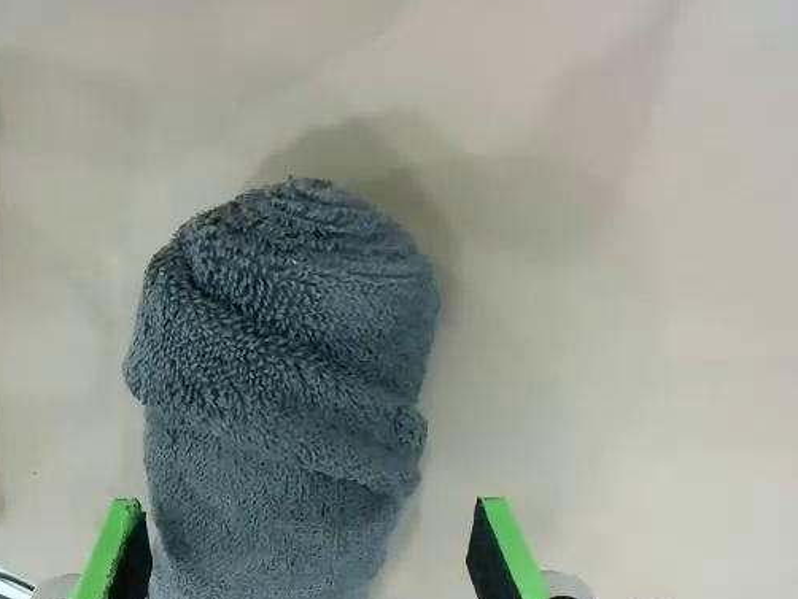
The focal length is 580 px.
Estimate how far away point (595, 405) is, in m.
0.175
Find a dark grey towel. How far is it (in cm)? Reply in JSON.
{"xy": [282, 450], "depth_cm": 12.3}
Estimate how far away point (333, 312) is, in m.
0.118
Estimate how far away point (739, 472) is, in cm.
17.5
